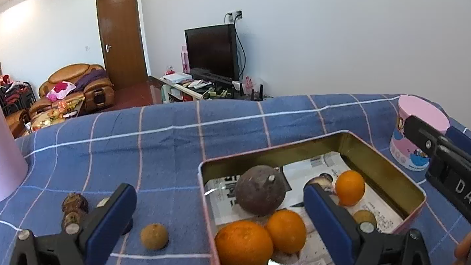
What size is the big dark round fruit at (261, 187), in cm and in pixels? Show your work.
Physical size ≈ 4.8 cm
Endpoints: (246, 211), (274, 168)
Size in the image = √((274 − 246)² + (211 − 168)²) = 51 px
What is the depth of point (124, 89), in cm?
374.2
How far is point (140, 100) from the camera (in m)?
3.070
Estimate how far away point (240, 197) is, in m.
0.181
